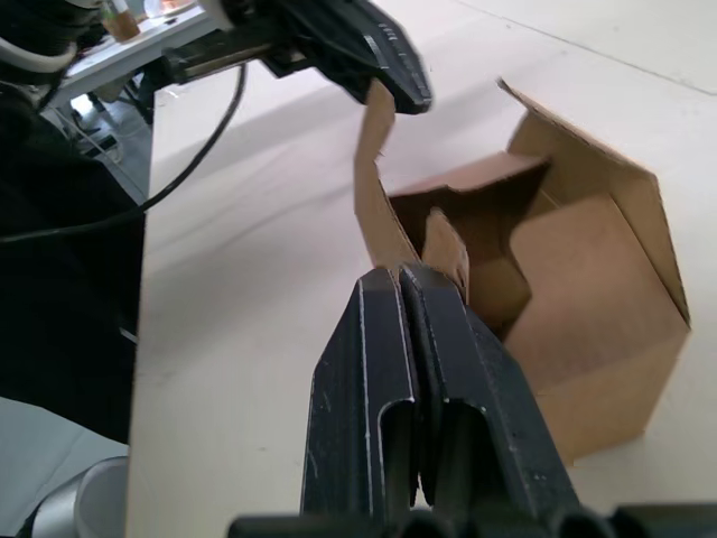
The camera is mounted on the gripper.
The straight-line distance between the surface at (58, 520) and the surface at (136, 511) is 19 centimetres.
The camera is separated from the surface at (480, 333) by 7 centimetres.
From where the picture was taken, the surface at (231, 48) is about 19 centimetres away.
